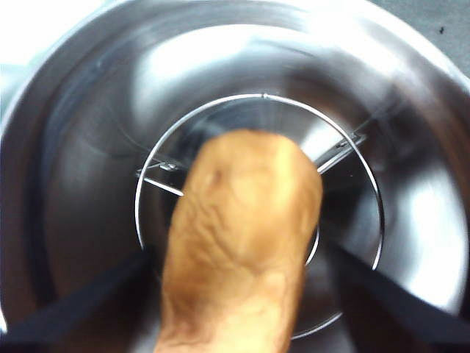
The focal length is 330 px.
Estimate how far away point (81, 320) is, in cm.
7.2
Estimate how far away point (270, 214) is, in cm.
9.6
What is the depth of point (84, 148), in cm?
14.1
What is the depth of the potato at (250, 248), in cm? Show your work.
Real size ~ 4.3 cm
Edges: (169, 235), (305, 257)
Apparent size = sqrt((305 - 169)**2 + (257 - 235)**2) = 138 px
Depth = focal length * real size / apparent size = 330 * 4.3 / 138 = 10.3 cm
